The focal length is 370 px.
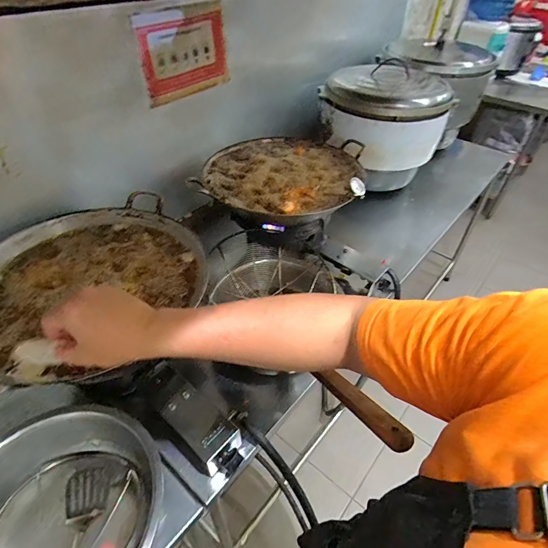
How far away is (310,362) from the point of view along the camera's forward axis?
46.2cm

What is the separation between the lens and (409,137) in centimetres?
129.7

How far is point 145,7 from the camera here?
0.869 metres

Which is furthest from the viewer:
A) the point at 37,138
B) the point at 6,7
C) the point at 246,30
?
the point at 246,30

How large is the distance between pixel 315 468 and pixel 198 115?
137.9 cm

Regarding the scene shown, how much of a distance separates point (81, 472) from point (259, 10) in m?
1.469

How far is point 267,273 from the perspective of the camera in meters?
1.000

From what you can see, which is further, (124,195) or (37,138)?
(124,195)

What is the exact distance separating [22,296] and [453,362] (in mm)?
762

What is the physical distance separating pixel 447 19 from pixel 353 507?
8.520 ft

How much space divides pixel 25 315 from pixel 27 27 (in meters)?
0.586

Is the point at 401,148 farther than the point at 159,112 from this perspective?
Yes

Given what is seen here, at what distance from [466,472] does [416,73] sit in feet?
4.777

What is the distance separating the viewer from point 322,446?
4.922 feet

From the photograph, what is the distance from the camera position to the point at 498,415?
255mm

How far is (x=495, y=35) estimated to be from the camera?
88.04 inches

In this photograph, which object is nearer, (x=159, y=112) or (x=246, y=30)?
(x=159, y=112)

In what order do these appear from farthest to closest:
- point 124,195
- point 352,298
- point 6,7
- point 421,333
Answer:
point 124,195, point 6,7, point 352,298, point 421,333

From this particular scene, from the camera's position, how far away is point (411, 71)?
134.9cm

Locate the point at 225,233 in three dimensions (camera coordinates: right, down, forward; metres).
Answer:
(-0.172, -0.144, 1.310)

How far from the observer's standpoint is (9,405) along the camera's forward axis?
82.3 centimetres

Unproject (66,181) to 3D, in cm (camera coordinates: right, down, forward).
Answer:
(-51.5, -22.9, 91.0)

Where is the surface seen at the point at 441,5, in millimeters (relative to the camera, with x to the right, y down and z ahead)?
(969, -1554, 2119)
